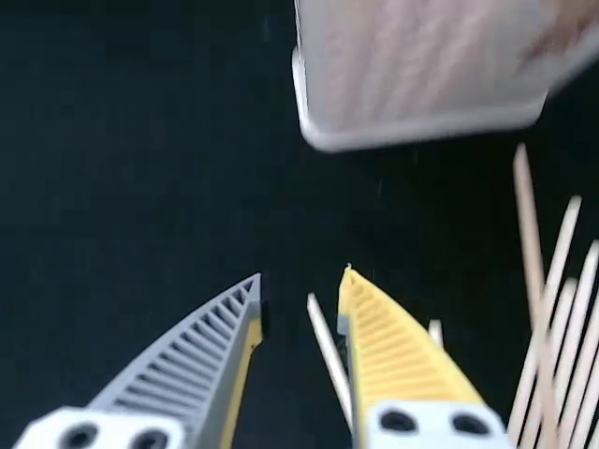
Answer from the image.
| camera depth of the loose chopstick @ (328, 351) | 22 cm |
| true distance the loose chopstick @ (328, 351) to point (76, 339) | 13 cm |
| range to point (87, 40) | 27 cm |
| depth reading for point (301, 181) | 24 cm |
| 3D distance between point (377, 141) and point (301, 181) | 5 cm |
